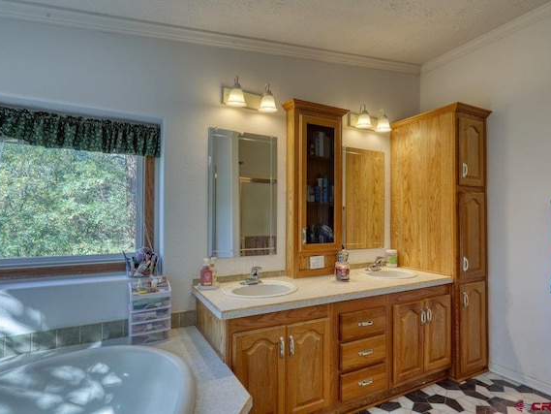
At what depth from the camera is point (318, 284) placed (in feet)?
7.00

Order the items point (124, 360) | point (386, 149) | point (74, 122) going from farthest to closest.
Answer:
point (386, 149) > point (74, 122) > point (124, 360)

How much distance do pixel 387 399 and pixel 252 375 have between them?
1080 mm

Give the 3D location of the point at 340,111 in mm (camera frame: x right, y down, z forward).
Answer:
(499, -743, 2461)

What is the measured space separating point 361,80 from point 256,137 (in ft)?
3.87

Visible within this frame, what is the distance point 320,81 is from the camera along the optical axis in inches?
102

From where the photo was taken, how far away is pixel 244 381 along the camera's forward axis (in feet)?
5.30

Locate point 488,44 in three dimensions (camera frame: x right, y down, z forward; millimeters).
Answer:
(1666, -1275, 2529)

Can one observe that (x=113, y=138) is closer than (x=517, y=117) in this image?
Yes

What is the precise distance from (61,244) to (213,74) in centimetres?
149

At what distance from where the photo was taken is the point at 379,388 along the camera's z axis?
206 cm

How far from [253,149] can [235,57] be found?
674 millimetres

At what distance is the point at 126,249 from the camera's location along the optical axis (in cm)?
209

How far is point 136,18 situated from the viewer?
1946mm

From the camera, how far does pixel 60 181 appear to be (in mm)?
1919

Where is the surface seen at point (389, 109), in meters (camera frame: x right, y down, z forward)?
(1.05, -0.90, 2.93)

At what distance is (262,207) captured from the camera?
232 cm

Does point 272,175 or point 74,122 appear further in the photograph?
point 272,175

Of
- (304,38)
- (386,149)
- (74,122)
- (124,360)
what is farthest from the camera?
(386,149)

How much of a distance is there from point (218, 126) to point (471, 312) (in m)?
2.33

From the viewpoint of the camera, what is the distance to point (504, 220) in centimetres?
244

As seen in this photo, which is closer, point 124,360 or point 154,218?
point 124,360

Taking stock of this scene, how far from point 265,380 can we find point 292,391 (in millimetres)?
190
